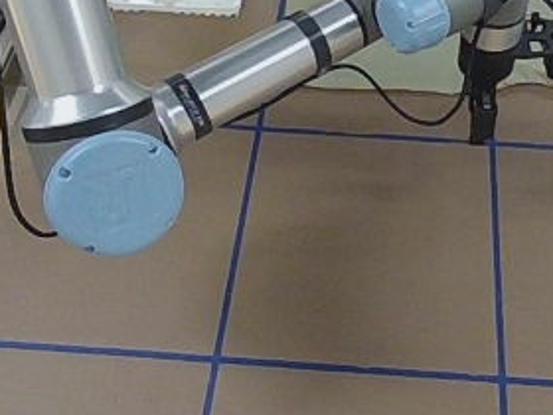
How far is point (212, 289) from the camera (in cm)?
108.3
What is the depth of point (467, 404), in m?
0.98
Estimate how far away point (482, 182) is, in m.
1.19
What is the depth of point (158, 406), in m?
0.98
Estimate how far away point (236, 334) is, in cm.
103.9
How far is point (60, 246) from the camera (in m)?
1.12
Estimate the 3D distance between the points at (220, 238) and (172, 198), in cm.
48.9
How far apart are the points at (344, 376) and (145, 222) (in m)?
0.47
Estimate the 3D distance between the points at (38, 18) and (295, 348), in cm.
60.0
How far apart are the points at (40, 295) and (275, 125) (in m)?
0.45
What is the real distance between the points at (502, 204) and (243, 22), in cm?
60.6
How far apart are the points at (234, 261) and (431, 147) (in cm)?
37.7
